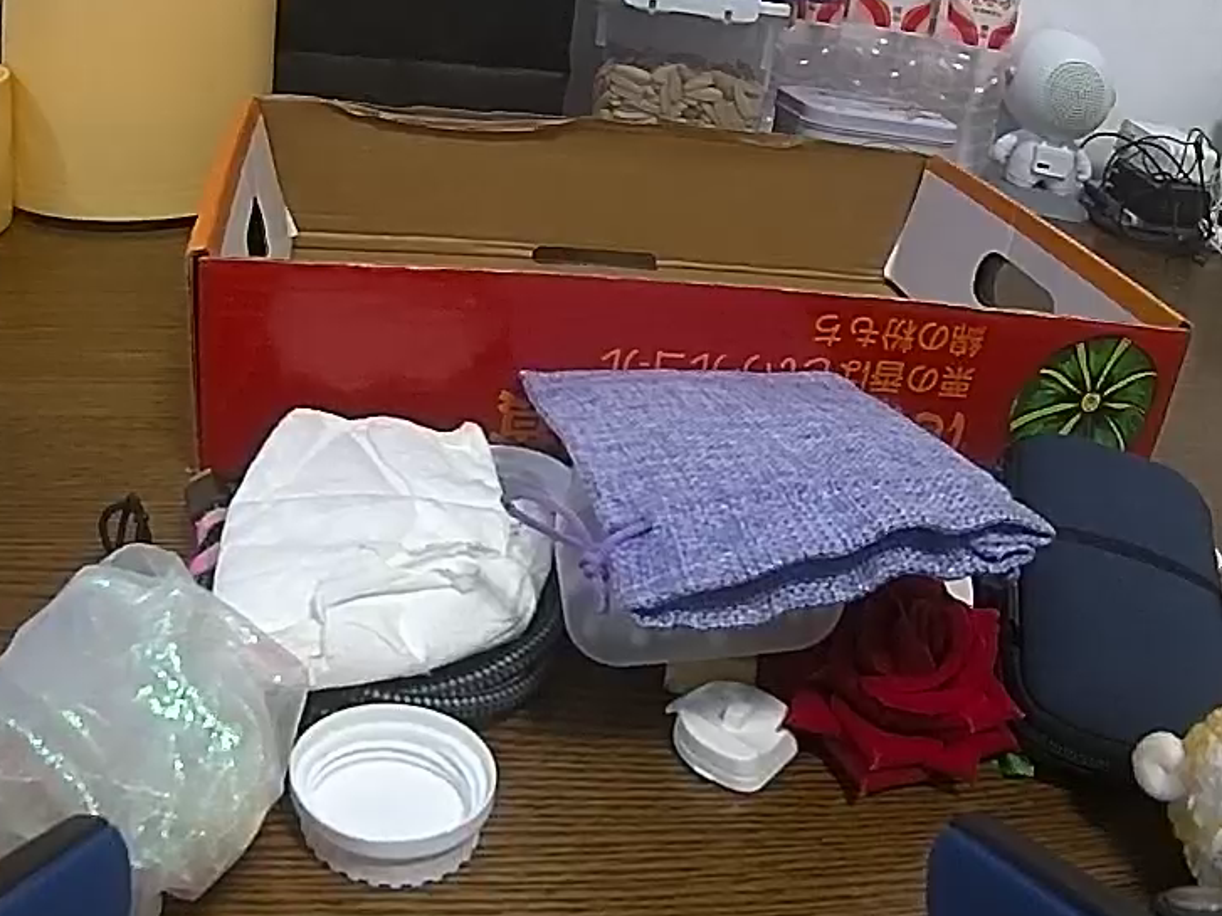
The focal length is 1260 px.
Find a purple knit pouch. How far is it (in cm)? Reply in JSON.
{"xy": [750, 496], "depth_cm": 26.0}
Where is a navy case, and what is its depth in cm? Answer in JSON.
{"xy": [1113, 617], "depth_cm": 29.8}
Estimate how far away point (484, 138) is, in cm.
54.7
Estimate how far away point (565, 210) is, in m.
0.57
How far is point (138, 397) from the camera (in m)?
0.41
